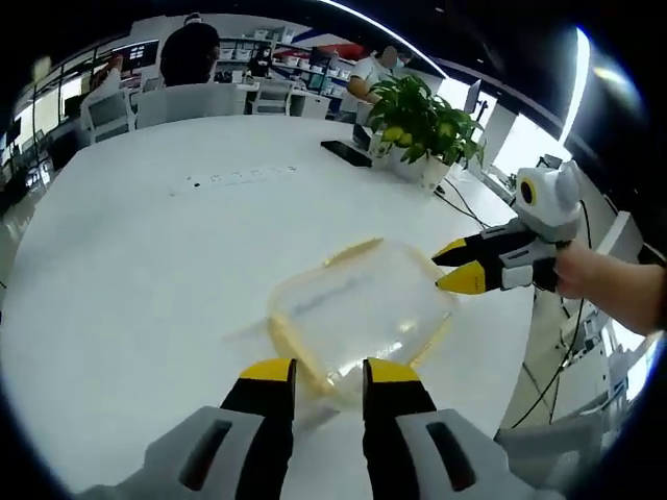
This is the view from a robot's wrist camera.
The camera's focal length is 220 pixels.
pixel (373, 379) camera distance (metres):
0.09
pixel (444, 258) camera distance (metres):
0.23
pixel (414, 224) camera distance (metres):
0.43
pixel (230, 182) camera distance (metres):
0.35
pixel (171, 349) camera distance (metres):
0.15
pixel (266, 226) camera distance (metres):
0.30
